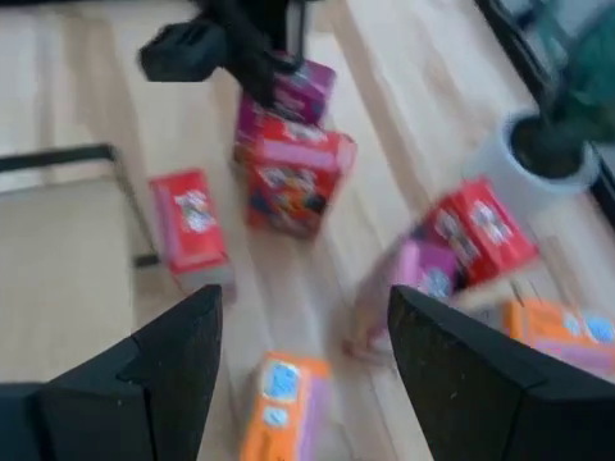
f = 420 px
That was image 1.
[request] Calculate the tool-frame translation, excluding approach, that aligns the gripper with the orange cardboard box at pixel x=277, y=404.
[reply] left 0.6 cm and down 11.9 cm
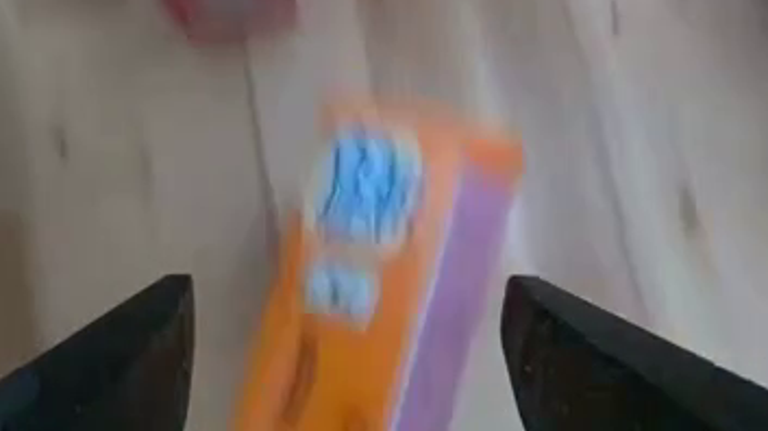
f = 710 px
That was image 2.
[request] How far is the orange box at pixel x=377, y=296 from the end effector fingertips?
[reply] 1.2 cm
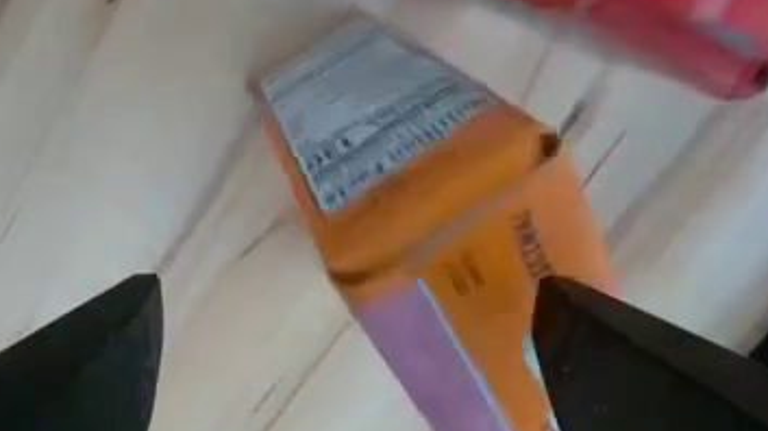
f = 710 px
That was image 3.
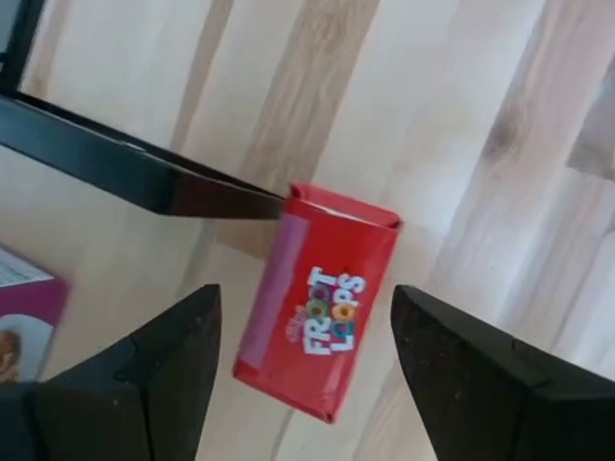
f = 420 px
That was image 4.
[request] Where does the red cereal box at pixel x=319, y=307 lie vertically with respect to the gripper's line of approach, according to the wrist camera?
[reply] down 1.6 cm
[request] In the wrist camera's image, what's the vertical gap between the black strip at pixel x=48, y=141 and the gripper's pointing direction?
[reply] up 4.1 cm
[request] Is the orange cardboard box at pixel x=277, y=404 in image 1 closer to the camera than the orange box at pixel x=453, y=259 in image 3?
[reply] no
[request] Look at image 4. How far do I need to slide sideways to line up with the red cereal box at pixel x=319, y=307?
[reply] right 0.6 cm
